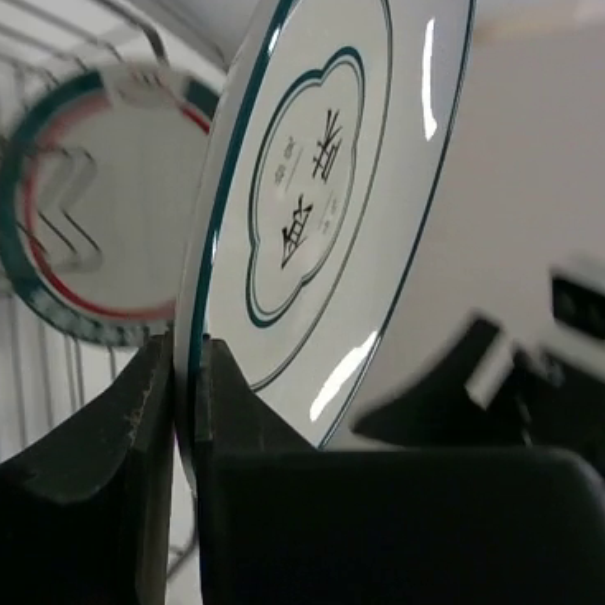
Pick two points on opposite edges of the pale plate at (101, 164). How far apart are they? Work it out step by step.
True span ≈ 19.2 cm
Edge pixels: (66, 334), (121, 64)
Span in pixels = √((121 - 66)² + (334 - 64)²) = 276 px
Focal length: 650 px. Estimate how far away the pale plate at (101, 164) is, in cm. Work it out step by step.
Depth = focal length × true span / span in pixels = 650 × 19.2 / 276 = 45.2 cm
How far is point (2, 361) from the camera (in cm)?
47.5
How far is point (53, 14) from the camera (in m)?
0.573
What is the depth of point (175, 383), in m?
0.121
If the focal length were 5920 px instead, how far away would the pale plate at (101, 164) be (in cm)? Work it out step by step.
Depth = focal length × true span / span in pixels = 5920 × 19.2 / 276 = 411.8 cm
